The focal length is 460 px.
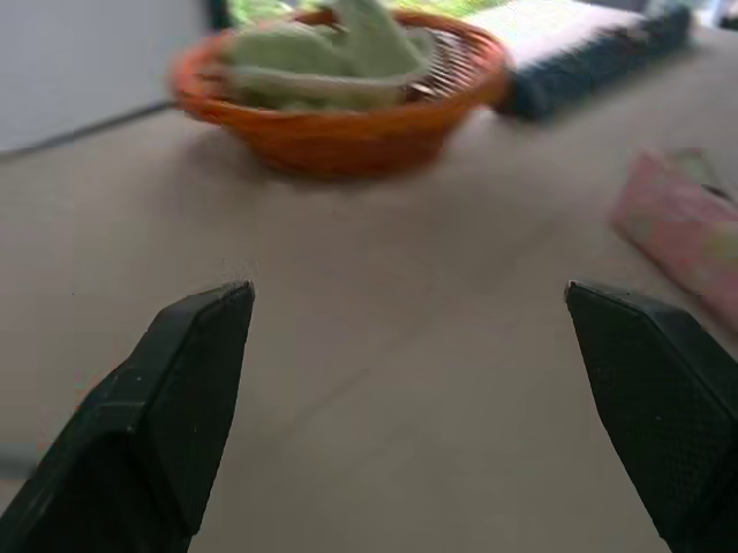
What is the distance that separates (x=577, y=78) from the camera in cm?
39.2

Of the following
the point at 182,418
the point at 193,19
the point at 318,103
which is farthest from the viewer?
the point at 193,19

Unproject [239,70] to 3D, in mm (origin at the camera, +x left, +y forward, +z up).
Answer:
(96, 333, 154)

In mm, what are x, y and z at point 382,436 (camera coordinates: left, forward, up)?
(-5, 170, -59)

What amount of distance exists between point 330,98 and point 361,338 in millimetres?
190

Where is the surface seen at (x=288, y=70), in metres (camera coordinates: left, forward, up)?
(0.063, 0.353, 0.163)

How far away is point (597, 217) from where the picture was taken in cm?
26.9

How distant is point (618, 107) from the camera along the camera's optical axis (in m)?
0.381

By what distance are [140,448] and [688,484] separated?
7.4 cm

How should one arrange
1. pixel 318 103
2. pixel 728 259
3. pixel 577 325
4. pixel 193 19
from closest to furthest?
pixel 577 325, pixel 728 259, pixel 318 103, pixel 193 19

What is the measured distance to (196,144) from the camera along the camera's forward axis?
344mm

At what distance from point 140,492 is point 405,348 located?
149 millimetres

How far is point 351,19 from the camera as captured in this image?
34.6 cm

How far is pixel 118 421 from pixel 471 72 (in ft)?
1.123

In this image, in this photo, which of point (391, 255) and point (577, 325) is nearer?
point (577, 325)

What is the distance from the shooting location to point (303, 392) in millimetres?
185

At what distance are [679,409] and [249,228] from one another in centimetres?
23.8

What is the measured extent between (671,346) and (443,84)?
0.308 metres

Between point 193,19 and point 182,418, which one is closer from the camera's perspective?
point 182,418

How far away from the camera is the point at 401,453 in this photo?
16.4 centimetres

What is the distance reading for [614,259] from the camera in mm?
241

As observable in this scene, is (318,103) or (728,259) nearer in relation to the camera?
(728,259)

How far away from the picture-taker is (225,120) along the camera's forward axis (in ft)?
0.967
